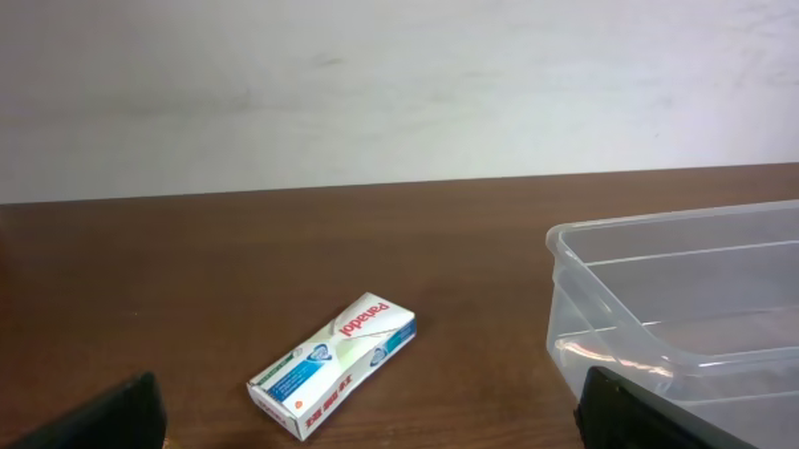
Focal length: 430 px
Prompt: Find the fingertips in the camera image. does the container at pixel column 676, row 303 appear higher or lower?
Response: higher

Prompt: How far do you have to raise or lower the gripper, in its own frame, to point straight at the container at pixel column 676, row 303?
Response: down 122 millimeters

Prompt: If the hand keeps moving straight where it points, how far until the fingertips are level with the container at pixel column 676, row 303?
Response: 212 millimeters

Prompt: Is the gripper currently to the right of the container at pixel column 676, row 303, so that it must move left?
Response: no

